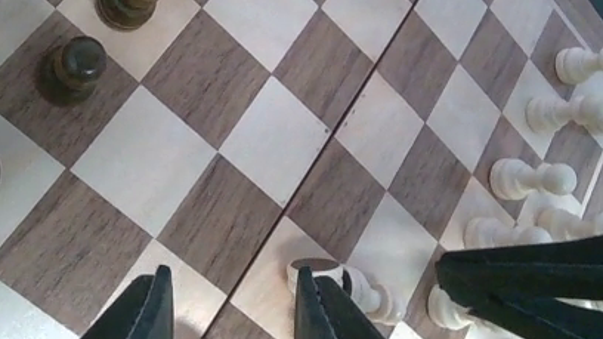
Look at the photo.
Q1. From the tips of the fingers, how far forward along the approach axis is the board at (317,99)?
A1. approximately 0.098 m

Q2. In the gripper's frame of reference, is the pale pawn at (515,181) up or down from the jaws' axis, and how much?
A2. 0.046 m down

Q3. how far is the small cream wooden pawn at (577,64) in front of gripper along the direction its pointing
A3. approximately 0.154 m

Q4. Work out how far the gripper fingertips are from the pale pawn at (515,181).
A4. approximately 0.157 m

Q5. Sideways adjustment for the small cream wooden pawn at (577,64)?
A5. 0.141 m right

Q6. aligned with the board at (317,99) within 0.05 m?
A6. yep

